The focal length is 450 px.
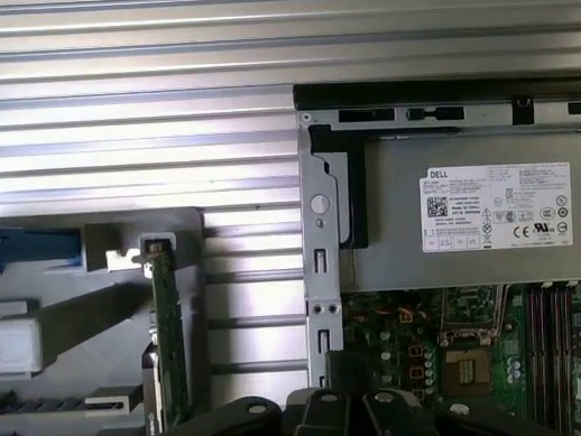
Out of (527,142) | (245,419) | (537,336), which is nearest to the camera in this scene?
(245,419)

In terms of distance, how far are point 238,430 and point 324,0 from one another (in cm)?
36.2

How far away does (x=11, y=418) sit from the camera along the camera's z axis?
1.245 feet

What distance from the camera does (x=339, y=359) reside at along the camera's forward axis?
152 mm

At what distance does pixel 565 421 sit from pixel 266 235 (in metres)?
0.295

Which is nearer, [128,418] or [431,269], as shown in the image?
[431,269]

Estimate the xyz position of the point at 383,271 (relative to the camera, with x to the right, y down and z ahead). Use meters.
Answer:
(0.046, 0.027, 0.219)

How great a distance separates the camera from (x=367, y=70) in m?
0.372

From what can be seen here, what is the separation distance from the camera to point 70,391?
37.8cm

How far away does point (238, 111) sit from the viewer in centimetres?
37.9

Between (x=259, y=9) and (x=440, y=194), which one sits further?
(x=259, y=9)

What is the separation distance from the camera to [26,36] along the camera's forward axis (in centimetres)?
38.9

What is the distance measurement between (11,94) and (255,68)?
20.9 centimetres

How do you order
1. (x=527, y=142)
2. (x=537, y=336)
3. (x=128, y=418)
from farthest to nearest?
(x=128, y=418) → (x=537, y=336) → (x=527, y=142)

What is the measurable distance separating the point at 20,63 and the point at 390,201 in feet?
1.146

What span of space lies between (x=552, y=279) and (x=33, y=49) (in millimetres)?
428

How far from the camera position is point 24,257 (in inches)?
11.15

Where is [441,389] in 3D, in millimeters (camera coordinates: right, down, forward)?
(125, 142, 356)

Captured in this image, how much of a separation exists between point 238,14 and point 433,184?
0.251 meters

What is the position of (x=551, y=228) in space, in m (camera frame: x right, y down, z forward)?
(0.132, 0.005, 0.215)

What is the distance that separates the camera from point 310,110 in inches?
8.31

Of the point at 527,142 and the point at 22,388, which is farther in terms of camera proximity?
the point at 22,388

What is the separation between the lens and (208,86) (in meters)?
0.381
